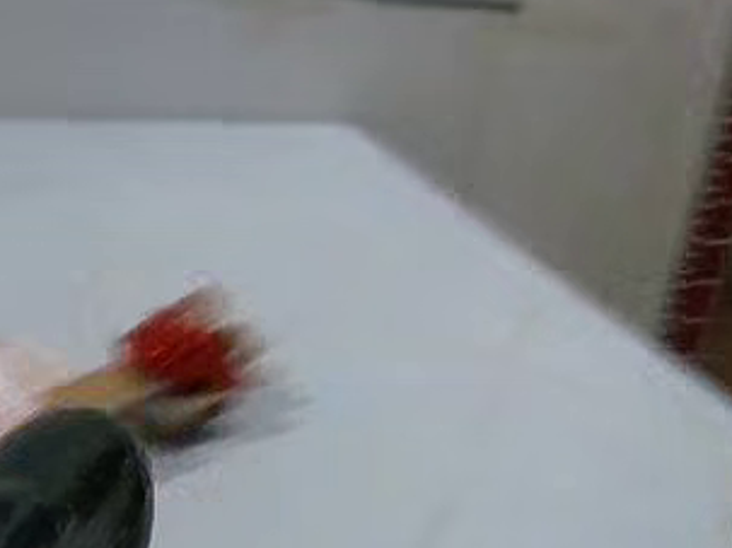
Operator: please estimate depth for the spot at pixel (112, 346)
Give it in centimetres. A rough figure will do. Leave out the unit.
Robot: 47
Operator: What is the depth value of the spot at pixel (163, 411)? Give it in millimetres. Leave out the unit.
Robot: 376
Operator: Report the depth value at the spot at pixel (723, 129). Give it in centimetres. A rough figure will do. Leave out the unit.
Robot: 104
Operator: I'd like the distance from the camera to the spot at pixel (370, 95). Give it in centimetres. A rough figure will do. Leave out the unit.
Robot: 92
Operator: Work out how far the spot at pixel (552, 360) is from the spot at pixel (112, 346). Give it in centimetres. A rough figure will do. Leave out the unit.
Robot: 22
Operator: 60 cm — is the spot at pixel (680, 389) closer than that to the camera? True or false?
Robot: true
